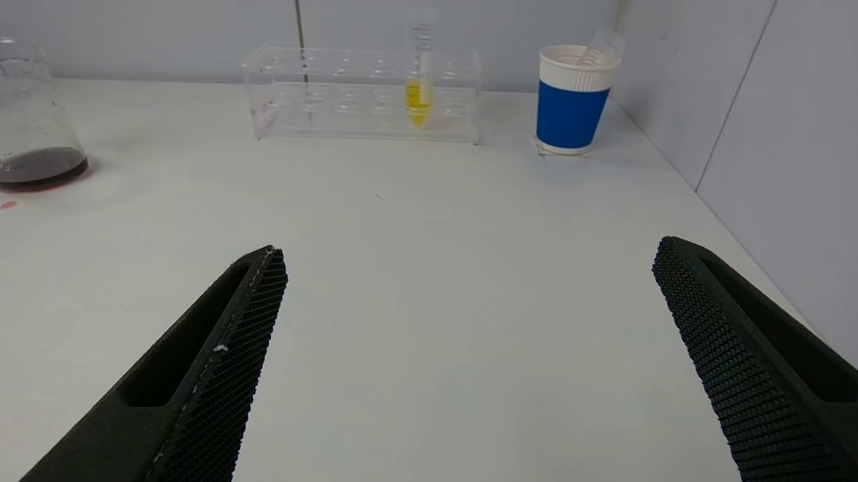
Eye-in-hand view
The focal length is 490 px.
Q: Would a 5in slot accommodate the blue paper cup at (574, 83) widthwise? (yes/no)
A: Yes.
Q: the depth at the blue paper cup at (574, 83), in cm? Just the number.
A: 45.3
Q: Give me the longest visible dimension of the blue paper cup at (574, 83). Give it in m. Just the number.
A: 0.110
